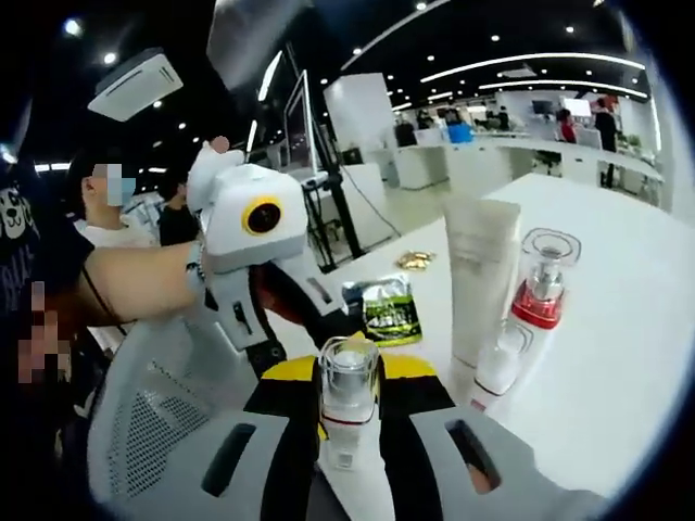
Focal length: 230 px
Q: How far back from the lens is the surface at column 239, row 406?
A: 22.8 cm
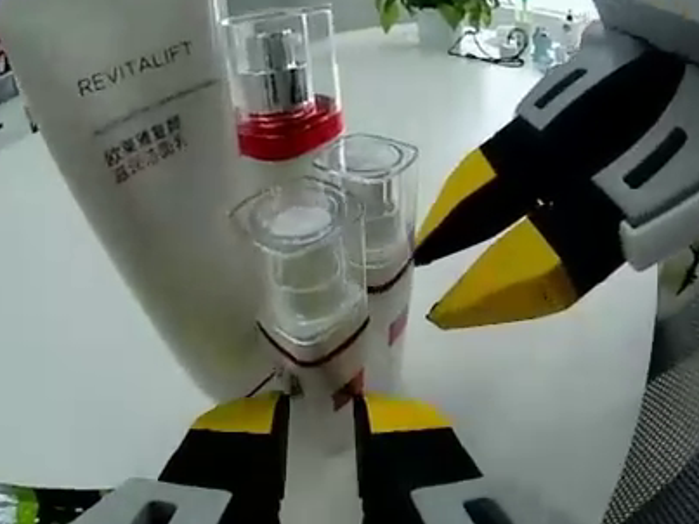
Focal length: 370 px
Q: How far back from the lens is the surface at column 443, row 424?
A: 8.6 cm
